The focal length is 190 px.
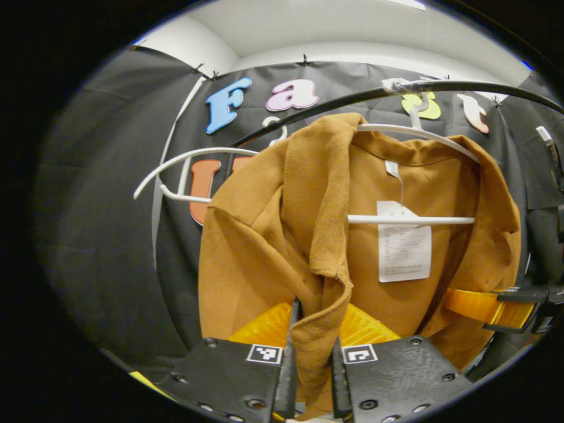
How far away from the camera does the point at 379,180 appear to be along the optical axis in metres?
0.152

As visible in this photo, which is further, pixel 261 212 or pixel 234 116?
pixel 234 116

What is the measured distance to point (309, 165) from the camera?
0.450ft

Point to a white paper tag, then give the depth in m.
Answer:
(403,249), 0.138 m

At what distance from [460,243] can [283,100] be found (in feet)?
2.633

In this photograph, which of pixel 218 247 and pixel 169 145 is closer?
pixel 218 247

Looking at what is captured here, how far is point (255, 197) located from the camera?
14.4 centimetres

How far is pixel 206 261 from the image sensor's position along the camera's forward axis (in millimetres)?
146

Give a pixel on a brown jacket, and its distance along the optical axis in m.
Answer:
(258, 247), 0.133 m

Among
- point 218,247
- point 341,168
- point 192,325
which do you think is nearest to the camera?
point 341,168

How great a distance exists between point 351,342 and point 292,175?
13.1 centimetres

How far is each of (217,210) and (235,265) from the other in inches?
2.03

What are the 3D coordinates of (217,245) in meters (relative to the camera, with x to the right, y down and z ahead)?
(-0.054, 0.031, 0.146)

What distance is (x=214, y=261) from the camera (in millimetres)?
143

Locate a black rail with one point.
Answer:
(469, 88)

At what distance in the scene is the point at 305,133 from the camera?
14.2 cm

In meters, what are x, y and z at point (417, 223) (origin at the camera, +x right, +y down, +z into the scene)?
(0.117, 0.012, 0.132)

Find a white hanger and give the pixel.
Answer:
[410,220]

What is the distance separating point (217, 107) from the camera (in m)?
0.739

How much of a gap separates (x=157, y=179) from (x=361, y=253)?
0.877m

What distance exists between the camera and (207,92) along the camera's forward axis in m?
0.767
